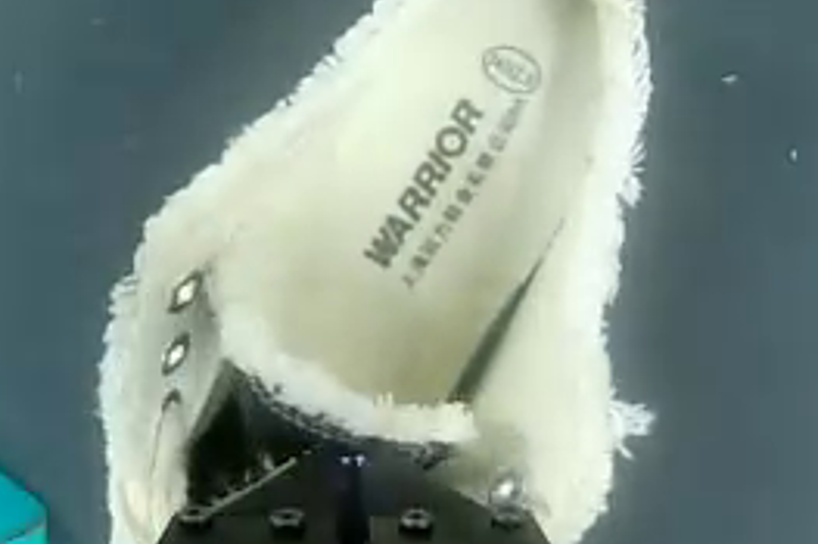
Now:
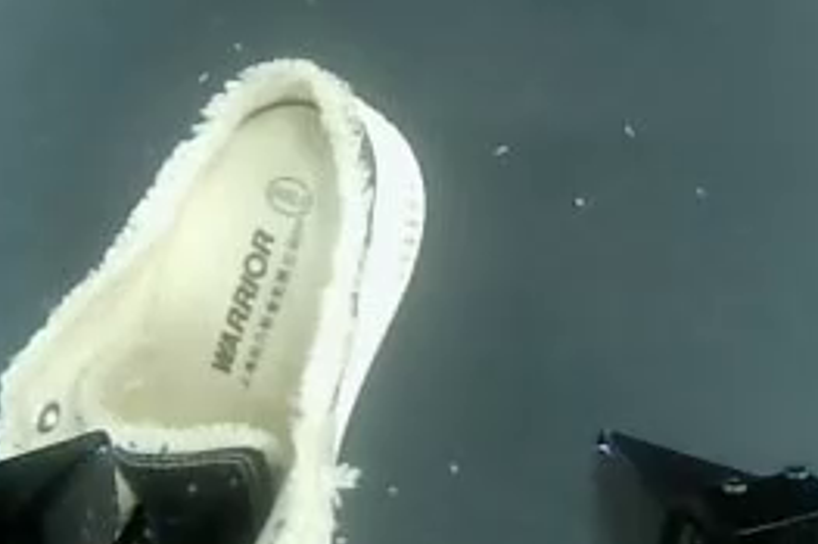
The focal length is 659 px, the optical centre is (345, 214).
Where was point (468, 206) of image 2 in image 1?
[682, 132]
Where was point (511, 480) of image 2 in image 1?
[661, 444]
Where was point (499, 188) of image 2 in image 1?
[716, 120]
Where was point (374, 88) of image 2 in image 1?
out of view
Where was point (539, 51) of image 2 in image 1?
out of view
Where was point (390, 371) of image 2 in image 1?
hidden
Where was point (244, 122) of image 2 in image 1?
out of view
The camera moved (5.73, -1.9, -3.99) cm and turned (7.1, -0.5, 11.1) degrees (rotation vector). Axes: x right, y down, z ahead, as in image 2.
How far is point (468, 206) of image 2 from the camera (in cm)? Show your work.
In image 1: (682, 132)
Lens distortion: too large to triangulate
Depth ≈ 22.2 cm
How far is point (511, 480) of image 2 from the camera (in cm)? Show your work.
In image 1: (661, 444)
Lens distortion: too large to triangulate
Depth ≈ 21.0 cm
